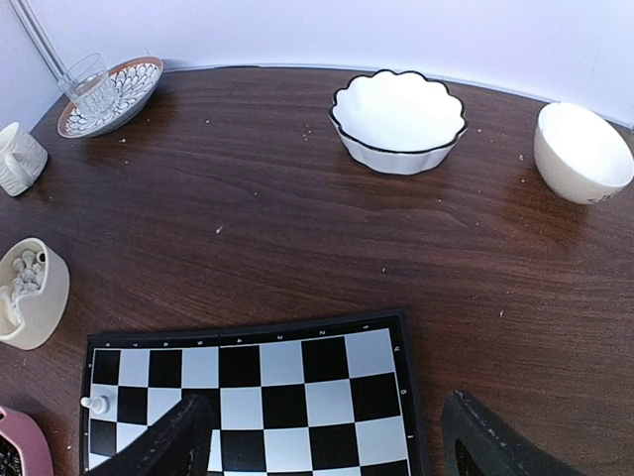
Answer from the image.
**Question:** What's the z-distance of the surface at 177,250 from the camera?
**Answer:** 30.9cm from the camera.

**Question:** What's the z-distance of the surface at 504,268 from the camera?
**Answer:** 26.5cm from the camera.

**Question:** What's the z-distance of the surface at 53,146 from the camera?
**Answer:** 45.4cm from the camera.

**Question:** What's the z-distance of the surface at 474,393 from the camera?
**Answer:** 21.6cm from the camera.

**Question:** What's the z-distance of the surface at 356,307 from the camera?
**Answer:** 26.3cm from the camera.

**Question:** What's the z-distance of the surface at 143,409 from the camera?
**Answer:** 21.6cm from the camera.

